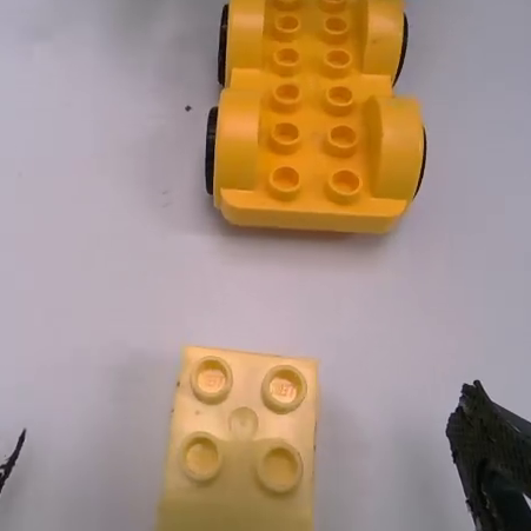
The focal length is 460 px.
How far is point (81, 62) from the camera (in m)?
0.182
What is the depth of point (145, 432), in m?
0.119
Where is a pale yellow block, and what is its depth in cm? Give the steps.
Position in the image: (239, 442)
Edges: (169, 440), (315, 443)
Span in pixels = √((315 − 169)² + (443 − 440)²) = 146 px
Actual span ≈ 3.1 cm
Distance = focal length × actual span ÷ span in pixels = 460 × 3.1 ÷ 146 = 9.8 cm
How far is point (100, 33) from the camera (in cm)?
18.9
